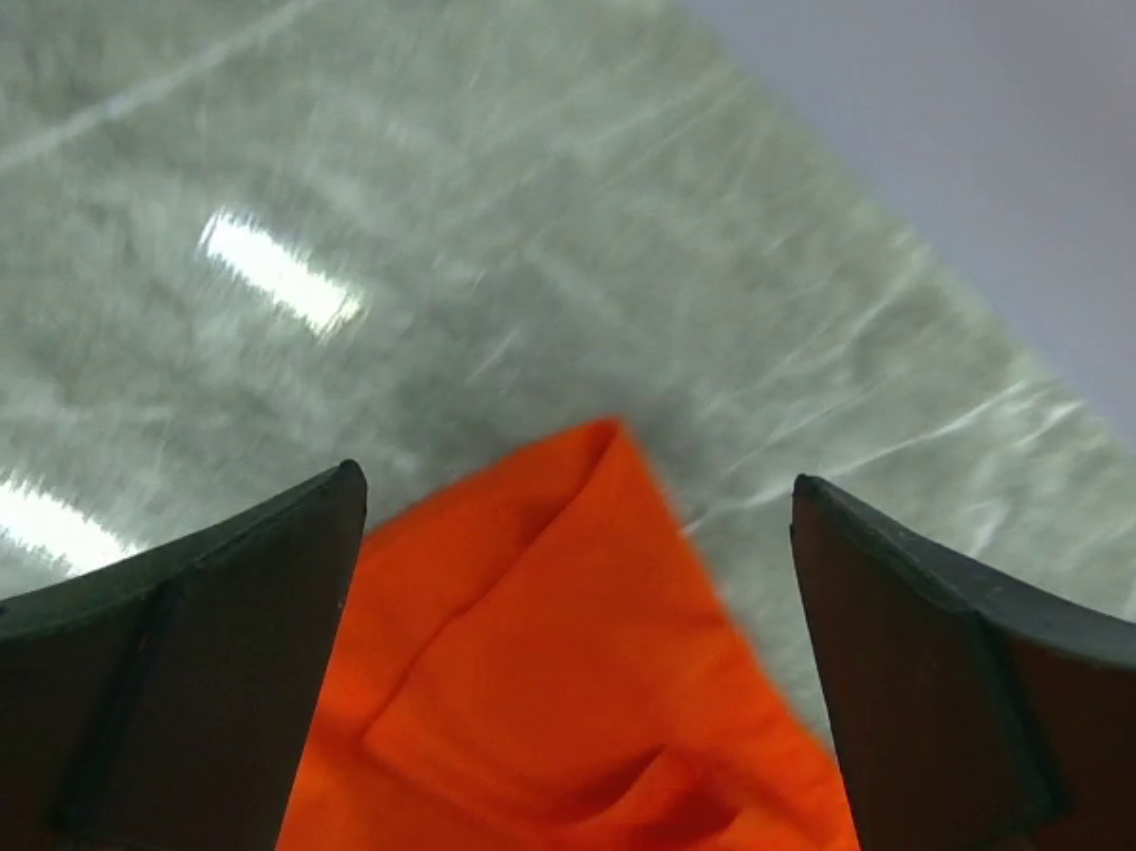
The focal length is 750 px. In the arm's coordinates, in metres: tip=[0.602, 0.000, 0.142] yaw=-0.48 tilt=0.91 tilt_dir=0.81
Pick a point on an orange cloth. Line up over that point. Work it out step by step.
Orange cloth: at (546, 684)
Spot straight below the gripper: (480, 444)
Error right in the picture ≈ 0.023 m
Error up in the picture ≈ -0.086 m
Picture right, in the arm's axes = (cos(yaw), sin(yaw)) = (cos(-0.48), sin(-0.48)) = (0.887, -0.462)
Picture up, in the arm's axes = (-sin(yaw), cos(yaw)) = (0.462, 0.887)
Move = error right × picture right + error up × picture up = 0.023 × (0.887, -0.462) + (-0.086) × (0.462, 0.887) = (-0.019, -0.087) m
New position = tip + move = (0.602, 0.000) + (-0.019, -0.087) = (0.583, -0.087) m
Length of the move = √((-0.019)² + (-0.087)²) = 0.089 m
Lined up already (within 0.02 m)? 0.089 ≥ 0.02, so no
